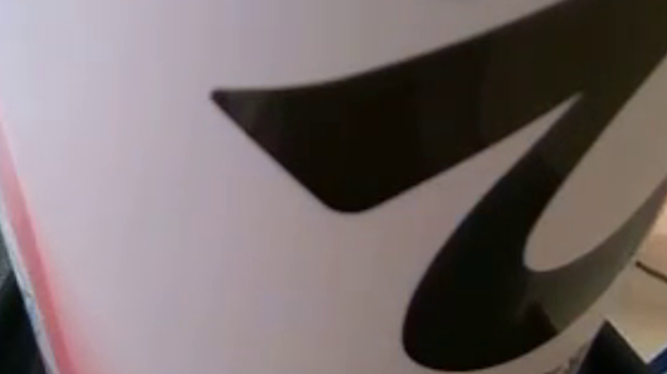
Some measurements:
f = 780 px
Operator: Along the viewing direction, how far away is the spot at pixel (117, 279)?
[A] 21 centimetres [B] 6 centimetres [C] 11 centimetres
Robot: B
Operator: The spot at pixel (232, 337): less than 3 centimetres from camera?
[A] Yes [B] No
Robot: B
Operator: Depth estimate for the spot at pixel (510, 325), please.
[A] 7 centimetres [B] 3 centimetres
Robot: A
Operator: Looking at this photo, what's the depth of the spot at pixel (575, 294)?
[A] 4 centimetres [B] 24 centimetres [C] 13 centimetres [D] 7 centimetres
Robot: D
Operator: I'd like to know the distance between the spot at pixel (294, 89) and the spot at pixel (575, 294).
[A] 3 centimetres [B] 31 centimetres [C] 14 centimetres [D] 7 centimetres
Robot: A
